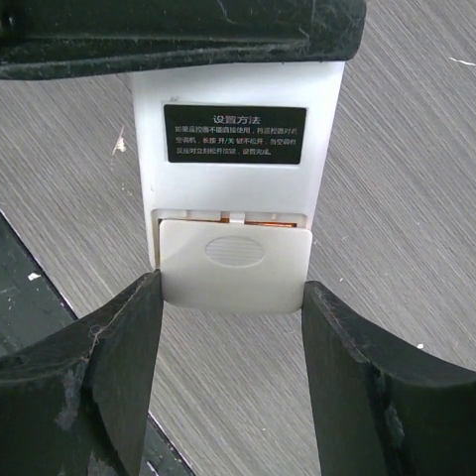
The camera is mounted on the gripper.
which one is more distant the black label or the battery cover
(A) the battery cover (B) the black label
(A)
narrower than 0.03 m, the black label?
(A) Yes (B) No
(A)
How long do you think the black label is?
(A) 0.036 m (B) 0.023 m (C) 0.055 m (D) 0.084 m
(A)
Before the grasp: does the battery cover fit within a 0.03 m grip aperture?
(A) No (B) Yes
(A)
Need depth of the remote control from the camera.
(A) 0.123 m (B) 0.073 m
(A)
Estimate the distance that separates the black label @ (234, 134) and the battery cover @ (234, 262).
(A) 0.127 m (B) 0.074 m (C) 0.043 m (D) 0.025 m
(C)
